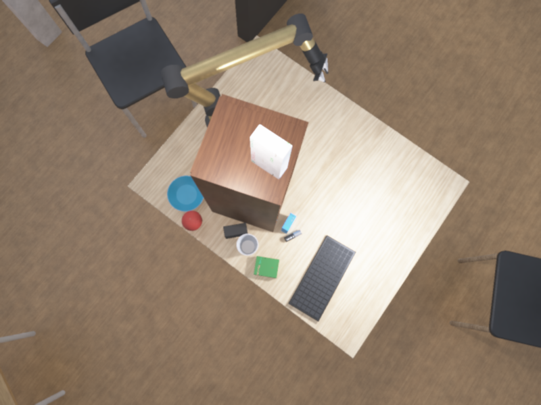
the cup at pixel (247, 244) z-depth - 157 cm
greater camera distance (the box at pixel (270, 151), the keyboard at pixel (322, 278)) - The keyboard
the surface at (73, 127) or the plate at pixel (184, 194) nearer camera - The plate at pixel (184, 194)
